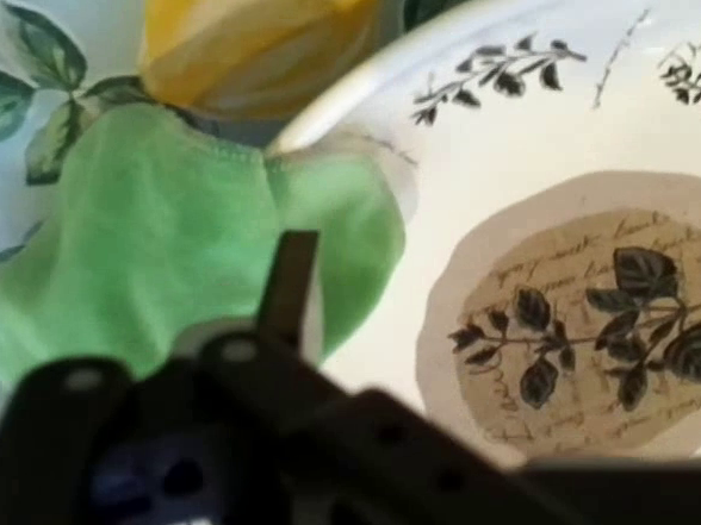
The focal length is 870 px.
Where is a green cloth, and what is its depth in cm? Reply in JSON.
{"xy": [141, 264], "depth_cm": 22.7}
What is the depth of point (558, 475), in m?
0.09
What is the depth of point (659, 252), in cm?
33.3
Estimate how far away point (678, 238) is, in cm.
33.2
